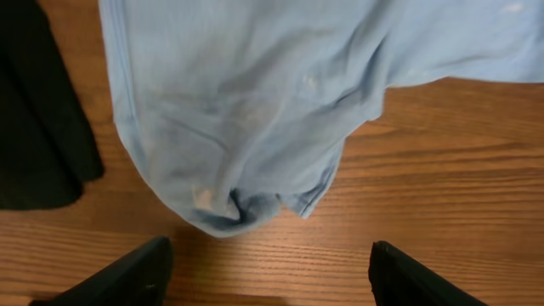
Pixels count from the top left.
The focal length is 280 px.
The Euclidean distance from the gripper fingertips to the light blue shirt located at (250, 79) is 14.5 centimeters.
The Euclidean distance from the gripper fingertips to the black garment located at (49, 158) is 20.2 centimeters.
